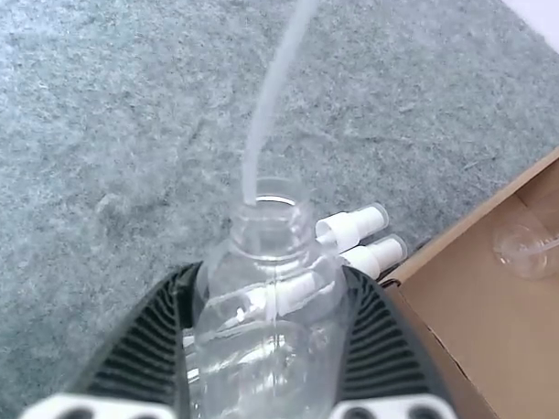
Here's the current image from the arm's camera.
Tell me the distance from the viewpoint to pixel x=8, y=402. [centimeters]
Roughly 19.4 cm.

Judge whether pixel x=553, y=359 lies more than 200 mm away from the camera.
Yes

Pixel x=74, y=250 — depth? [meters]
Depth: 0.224 m.

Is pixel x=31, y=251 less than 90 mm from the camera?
No

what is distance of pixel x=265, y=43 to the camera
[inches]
Somewhere near 11.8 in.

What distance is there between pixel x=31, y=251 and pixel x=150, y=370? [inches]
Roughly 6.6 in in a straight line.

